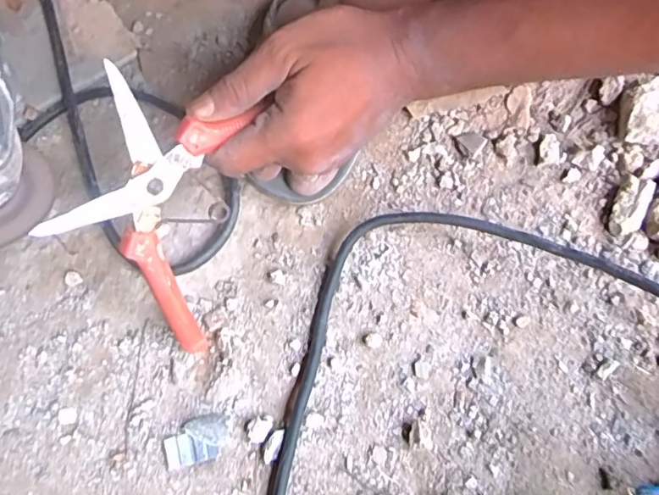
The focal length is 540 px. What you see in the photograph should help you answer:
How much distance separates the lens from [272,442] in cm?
32.7

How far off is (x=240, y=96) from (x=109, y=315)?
176 mm

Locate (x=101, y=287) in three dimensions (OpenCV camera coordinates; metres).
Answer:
(-0.155, 0.027, 0.364)

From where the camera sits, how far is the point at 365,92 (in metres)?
0.289

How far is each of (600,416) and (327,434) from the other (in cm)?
16.5

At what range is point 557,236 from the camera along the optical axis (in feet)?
1.205

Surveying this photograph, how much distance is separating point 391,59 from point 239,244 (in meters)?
0.161

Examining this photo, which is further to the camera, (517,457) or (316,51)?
(517,457)

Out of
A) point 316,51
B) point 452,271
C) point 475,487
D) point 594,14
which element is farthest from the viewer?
point 452,271

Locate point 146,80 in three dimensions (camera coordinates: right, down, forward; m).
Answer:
(-0.140, -0.128, 0.411)

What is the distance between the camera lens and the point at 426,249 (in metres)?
0.368

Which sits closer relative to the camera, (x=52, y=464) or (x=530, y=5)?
(x=530, y=5)

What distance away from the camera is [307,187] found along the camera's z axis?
0.351 metres

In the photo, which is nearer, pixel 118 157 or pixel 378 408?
pixel 378 408

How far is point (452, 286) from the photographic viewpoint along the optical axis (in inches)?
14.08

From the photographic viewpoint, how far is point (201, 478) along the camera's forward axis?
323 millimetres

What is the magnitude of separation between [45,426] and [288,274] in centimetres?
17.9

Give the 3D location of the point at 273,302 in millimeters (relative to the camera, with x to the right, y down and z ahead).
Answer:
(-37, 36, 356)

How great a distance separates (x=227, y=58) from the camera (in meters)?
0.408

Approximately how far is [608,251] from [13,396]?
40.0cm

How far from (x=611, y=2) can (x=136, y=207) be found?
9.70 inches

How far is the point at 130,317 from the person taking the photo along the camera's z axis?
1.172ft

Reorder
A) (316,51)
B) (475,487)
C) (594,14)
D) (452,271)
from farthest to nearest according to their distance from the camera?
(452,271), (475,487), (316,51), (594,14)
